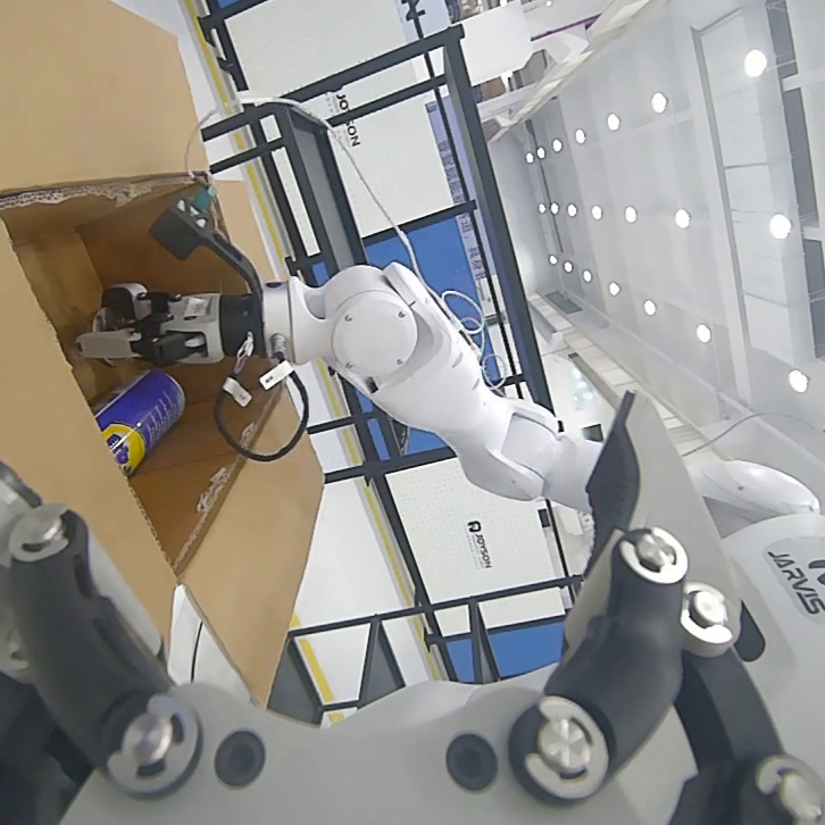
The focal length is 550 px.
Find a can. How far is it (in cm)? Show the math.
Position in the image: (135, 417)
Endpoints: (114, 390), (162, 438)
Size in the image = √((162 - 114)² + (438 - 390)²) = 68 px
True size ≈ 6.0 cm
Distance = focal length × true size / size in the image = 550 × 6.0 / 68 = 48.5 cm
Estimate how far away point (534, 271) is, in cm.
644.8
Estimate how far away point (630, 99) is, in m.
5.208
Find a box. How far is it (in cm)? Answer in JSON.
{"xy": [69, 92], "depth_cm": 32.0}
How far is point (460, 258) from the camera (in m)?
3.209
